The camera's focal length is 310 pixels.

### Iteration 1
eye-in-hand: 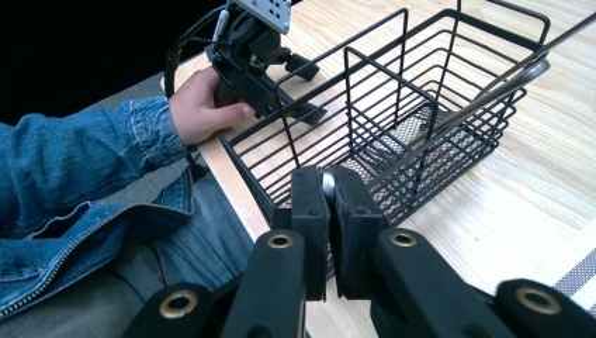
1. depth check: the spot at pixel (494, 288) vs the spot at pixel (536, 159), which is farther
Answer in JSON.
{"estimate": "spot at pixel (536, 159)"}
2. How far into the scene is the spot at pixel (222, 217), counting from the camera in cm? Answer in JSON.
{"estimate_cm": 38.0}
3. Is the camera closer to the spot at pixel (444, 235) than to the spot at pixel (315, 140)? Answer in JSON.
{"estimate": true}

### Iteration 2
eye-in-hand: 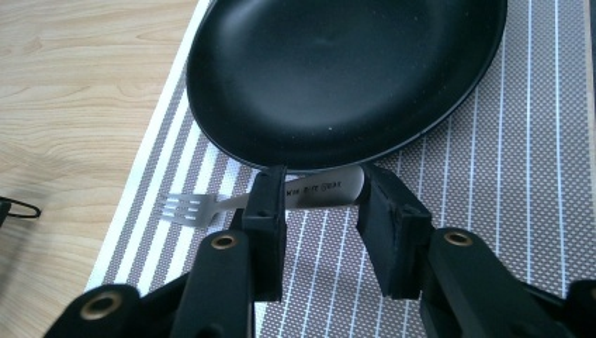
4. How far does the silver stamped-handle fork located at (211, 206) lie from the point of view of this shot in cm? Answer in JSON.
{"estimate_cm": 21.3}
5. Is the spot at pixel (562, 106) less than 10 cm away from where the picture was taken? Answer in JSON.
{"estimate": false}
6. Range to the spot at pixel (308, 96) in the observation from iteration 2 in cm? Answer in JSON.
{"estimate_cm": 20.9}
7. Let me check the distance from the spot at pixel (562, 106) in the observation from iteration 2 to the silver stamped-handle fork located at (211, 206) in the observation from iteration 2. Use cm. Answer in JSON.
{"estimate_cm": 21.6}
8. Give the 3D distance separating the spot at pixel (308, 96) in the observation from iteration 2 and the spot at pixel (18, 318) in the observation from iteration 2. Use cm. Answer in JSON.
{"estimate_cm": 28.6}
